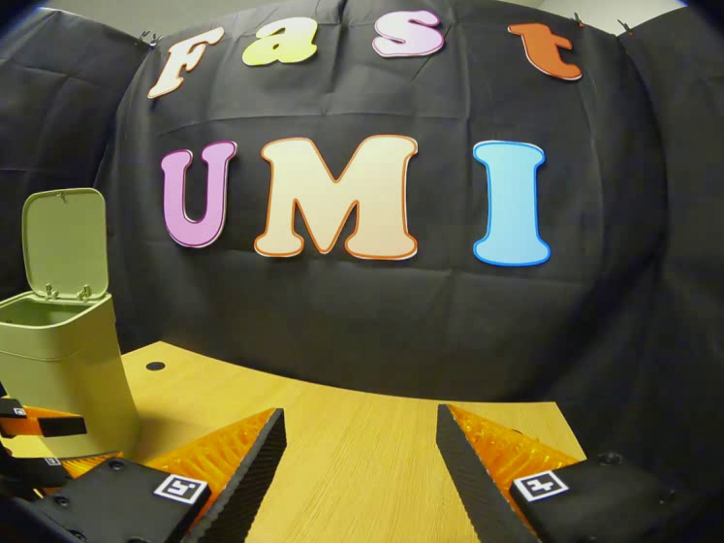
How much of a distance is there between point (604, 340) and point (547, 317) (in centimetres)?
17.7

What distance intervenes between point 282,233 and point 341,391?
416 mm

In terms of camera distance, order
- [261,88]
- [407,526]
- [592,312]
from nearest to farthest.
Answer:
[407,526]
[592,312]
[261,88]

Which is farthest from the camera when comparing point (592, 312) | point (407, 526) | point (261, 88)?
point (261, 88)

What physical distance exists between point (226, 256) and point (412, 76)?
65.1cm

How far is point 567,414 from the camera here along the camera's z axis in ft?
1.866

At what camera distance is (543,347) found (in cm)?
56.7

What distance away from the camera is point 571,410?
0.565 m

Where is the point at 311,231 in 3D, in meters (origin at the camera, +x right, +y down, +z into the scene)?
(-0.104, -0.097, 0.656)

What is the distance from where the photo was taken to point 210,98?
70.5 cm

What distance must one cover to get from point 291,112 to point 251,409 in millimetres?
748

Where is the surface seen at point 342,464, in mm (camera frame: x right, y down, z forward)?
(-30, 336, 406)

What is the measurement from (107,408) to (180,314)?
50.4cm

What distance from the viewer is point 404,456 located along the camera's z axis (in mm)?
435

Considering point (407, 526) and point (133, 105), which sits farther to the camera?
point (133, 105)

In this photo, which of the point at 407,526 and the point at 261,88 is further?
the point at 261,88

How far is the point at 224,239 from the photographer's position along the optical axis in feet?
2.346

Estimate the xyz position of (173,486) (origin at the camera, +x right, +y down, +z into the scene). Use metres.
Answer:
(-0.053, 0.066, 0.056)

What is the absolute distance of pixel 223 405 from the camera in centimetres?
54.9

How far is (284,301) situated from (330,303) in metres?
0.108

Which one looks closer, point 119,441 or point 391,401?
point 119,441

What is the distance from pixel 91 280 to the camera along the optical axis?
0.380 metres

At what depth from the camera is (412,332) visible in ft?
2.052
